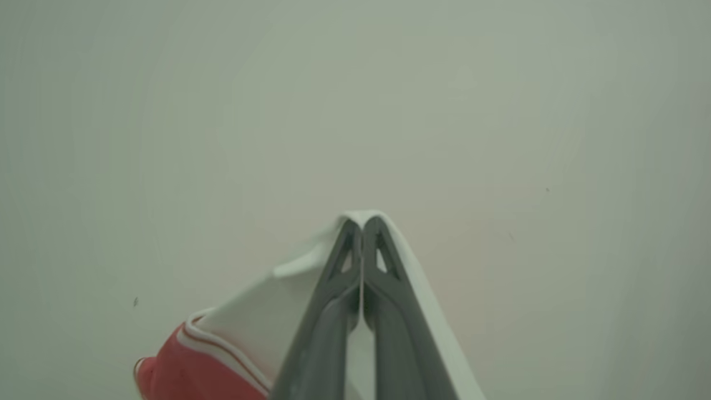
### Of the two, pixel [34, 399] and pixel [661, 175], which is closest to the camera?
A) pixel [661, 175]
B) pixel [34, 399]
B

